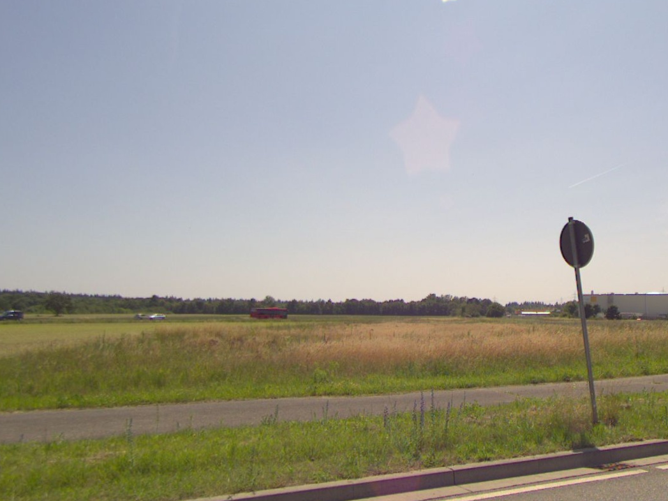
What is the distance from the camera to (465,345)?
52.3 ft

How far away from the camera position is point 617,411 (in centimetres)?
759

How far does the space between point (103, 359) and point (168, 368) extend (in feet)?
8.74

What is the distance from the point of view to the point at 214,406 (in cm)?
968

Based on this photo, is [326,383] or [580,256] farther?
[326,383]

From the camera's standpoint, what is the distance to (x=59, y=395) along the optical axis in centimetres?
1057

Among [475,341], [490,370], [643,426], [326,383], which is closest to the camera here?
[643,426]

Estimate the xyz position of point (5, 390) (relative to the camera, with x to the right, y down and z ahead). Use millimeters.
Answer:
(-5110, 2156, 10778)

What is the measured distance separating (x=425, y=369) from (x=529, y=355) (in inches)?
147

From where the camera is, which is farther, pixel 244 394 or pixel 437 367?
pixel 437 367

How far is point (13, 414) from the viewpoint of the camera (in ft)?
30.0

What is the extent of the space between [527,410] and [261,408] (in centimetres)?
389

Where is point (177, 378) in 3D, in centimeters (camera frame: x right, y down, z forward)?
(-289, 234, 1234)

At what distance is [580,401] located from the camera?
766 cm

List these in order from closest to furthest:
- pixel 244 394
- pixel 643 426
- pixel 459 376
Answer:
1. pixel 643 426
2. pixel 244 394
3. pixel 459 376

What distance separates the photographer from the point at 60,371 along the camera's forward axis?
12.7 meters

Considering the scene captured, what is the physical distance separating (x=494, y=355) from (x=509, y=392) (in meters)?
5.51

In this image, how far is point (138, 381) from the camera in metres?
12.2

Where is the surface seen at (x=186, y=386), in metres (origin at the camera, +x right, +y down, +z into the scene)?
(-2.50, 2.28, 11.32)

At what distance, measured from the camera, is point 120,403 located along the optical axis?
391 inches

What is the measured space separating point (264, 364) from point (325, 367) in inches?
52.0

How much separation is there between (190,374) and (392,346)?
5.31 m

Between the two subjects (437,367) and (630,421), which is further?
(437,367)
